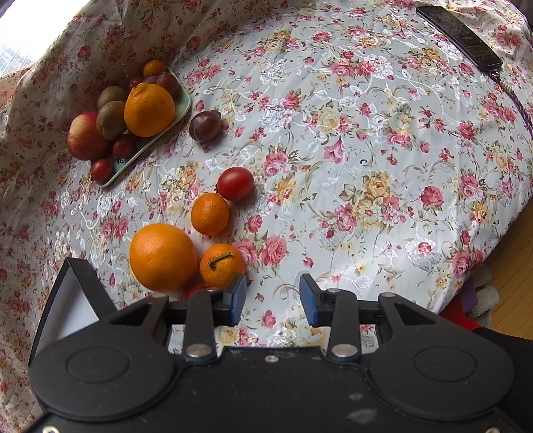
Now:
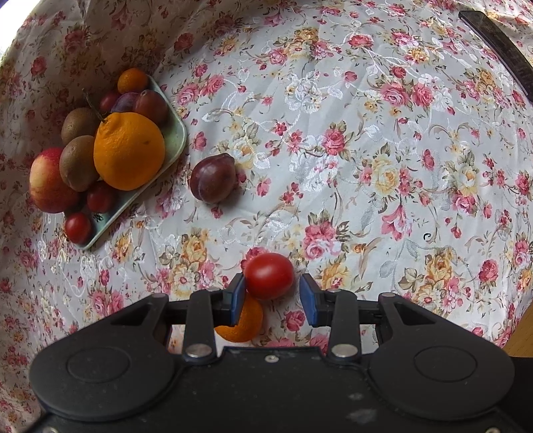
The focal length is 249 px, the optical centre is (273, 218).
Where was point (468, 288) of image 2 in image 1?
[410, 208]
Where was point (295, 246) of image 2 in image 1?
[258, 168]
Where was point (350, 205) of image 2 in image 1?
[300, 140]
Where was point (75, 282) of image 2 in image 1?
[91, 217]
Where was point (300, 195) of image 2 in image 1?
[264, 135]
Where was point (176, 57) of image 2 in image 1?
[187, 53]
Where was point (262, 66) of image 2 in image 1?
[247, 58]
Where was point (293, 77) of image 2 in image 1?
[267, 63]
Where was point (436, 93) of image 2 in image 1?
[378, 66]
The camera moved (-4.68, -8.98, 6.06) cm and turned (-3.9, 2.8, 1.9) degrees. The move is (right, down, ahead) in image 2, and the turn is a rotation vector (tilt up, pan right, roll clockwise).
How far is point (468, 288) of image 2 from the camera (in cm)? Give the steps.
Same point in image 1: (410, 208)
Lens distortion: too large to triangulate
Estimated depth ~ 15.9 cm
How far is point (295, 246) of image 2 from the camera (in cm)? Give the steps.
Same point in image 1: (258, 168)
Lens distortion: small
With the camera's turn undone = (258, 168) rotated by (3.9, -2.8, -1.9) degrees = (243, 151)
Shift in y = 151 - 246 = -95 px
Pixels from centre = 151 - 218 = -67 px
Depth = (focal length * move down - pixels from centre * move ahead) / shift = (249 * (-8.98) - (-67) * 6.06) / (-95) = (-2236.02 - (-406.02)) / (-95) = -1830 / (-95) = 19.3 cm
